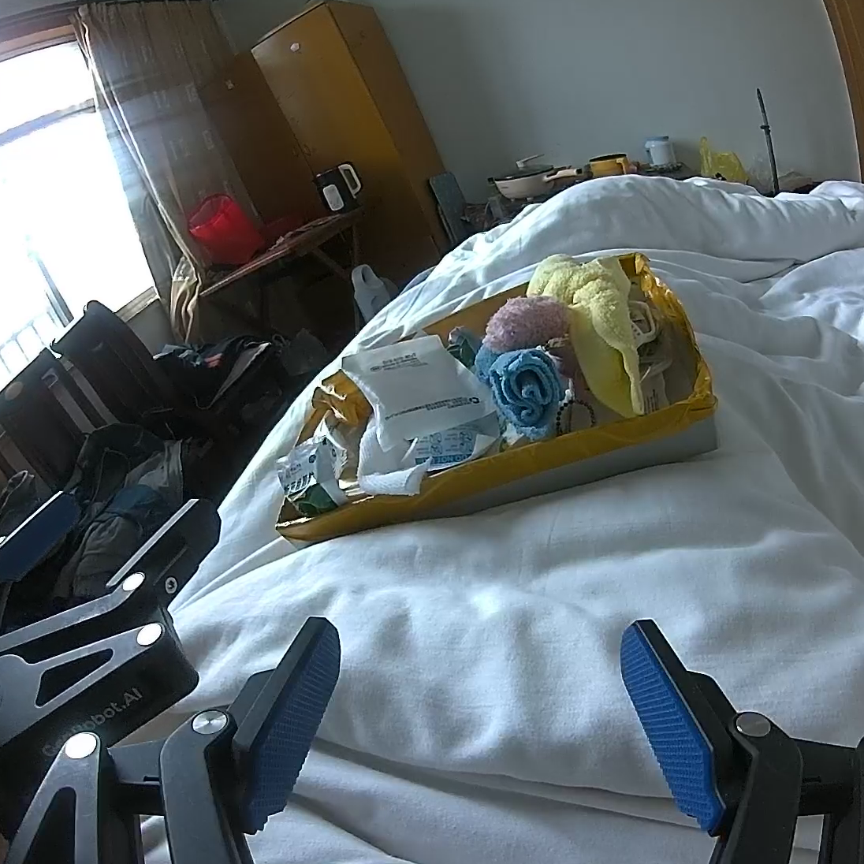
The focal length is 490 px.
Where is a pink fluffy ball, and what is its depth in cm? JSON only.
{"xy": [526, 319], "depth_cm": 24.7}
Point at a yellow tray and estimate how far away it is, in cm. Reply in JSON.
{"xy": [487, 485], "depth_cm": 26.2}
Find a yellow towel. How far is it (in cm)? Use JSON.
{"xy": [605, 315], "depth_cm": 23.5}
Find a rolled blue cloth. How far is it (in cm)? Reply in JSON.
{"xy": [526, 386], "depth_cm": 23.5}
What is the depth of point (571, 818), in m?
0.14
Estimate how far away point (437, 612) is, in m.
0.21
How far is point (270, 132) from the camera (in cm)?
176.9
